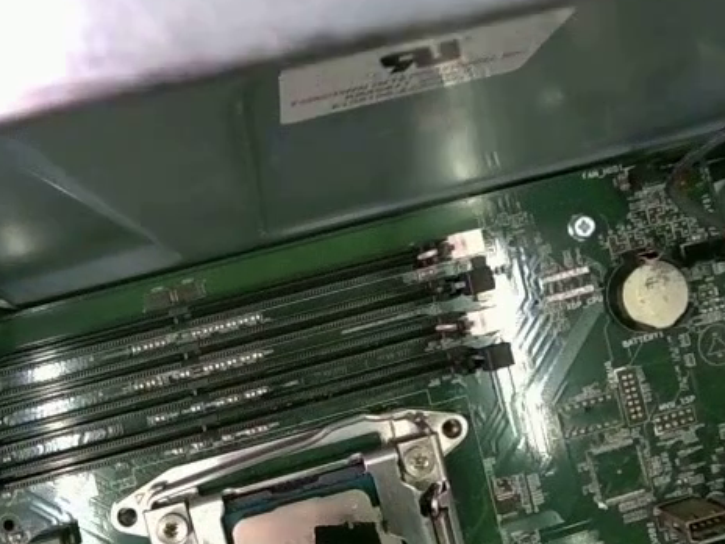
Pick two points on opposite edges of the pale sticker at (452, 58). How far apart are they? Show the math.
Physical size ≈ 3.0 cm
Edges: (279, 99), (550, 35)
Apparent size = √((550 - 279)² + (99 - 35)²) = 278 px
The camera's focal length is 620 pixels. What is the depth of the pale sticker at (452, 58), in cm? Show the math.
Depth = focal length · physical size / apparent size = 620 · 3.0 / 278 = 6.7 cm
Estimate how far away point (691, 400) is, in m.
0.183
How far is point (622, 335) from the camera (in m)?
0.181
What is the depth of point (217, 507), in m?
0.167
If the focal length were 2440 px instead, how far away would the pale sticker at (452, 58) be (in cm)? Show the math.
Depth = focal length · physical size / apparent size = 2440 · 3.0 / 278 = 26.3 cm
